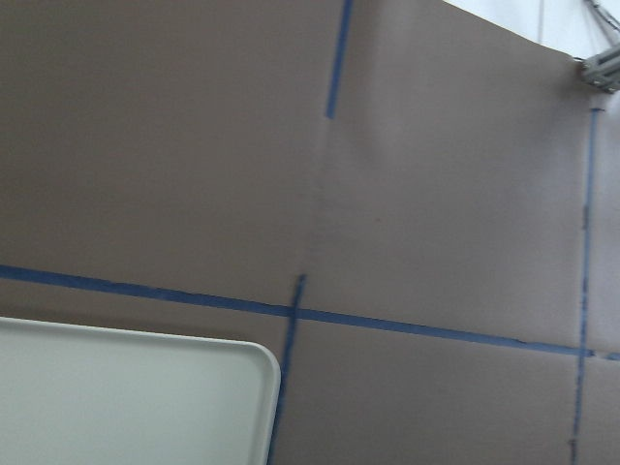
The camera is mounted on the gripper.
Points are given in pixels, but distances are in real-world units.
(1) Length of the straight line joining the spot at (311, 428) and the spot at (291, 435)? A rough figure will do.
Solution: 1 in
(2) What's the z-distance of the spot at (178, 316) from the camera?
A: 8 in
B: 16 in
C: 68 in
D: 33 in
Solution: B
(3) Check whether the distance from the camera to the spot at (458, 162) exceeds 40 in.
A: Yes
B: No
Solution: B
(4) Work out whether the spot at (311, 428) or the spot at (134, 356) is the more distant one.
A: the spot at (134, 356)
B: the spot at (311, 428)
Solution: B
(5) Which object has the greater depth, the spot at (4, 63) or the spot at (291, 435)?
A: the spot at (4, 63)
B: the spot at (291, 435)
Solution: B
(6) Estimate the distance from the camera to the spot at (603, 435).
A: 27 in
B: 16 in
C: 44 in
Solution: A
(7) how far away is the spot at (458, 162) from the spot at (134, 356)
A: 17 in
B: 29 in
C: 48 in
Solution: A
